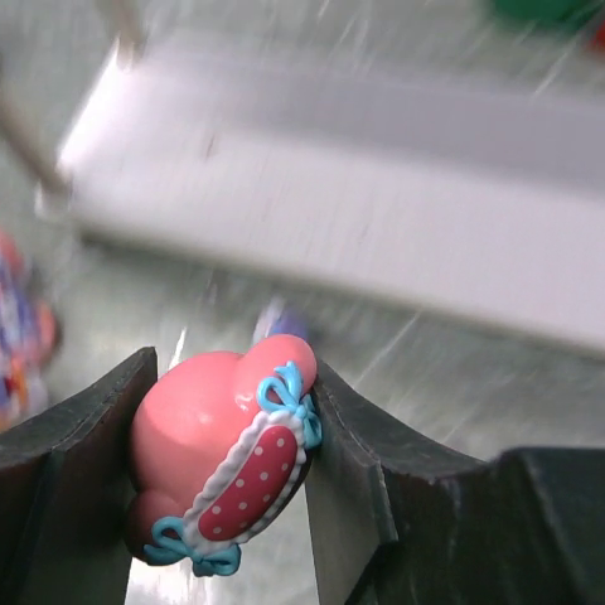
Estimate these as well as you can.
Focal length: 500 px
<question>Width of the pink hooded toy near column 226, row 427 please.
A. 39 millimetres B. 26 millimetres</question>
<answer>A. 39 millimetres</answer>
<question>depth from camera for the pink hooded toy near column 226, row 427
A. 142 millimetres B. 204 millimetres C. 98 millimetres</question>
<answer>C. 98 millimetres</answer>
